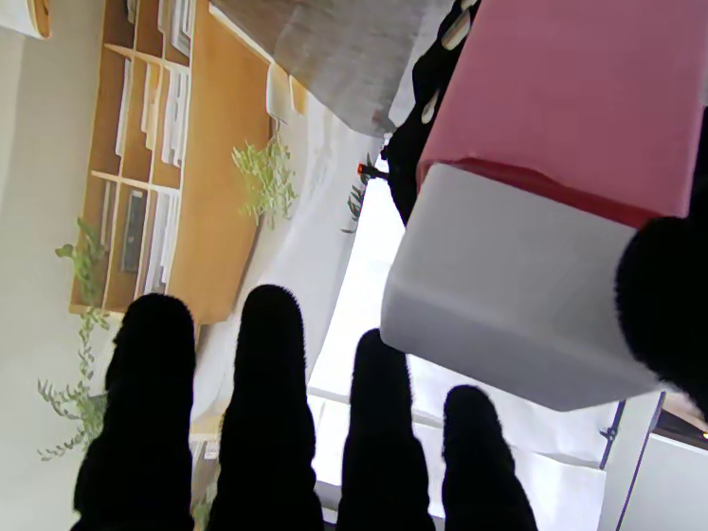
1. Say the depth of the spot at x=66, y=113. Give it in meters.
Approx. 0.41 m
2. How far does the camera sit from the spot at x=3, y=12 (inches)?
Approx. 14 in
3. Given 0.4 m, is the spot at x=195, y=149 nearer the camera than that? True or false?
False
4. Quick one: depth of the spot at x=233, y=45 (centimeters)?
Approx. 61 cm
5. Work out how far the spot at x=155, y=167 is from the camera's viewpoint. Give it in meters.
Approx. 0.50 m
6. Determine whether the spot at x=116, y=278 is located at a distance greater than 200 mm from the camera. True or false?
True
